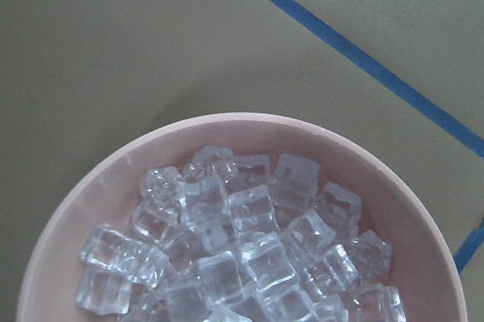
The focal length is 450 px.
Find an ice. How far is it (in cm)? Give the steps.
Location: (103, 294)
Endpoints: (80, 286), (129, 300)
Span in the image = √((129 − 80)² + (300 − 286)²) = 51 px
Actual span ≈ 2.8 cm
Depth = focal length × actual span / span in the image = 450 × 2.8 / 51 = 24.7 cm
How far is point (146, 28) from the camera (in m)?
0.307
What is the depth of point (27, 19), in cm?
30.9
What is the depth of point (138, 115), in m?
0.305
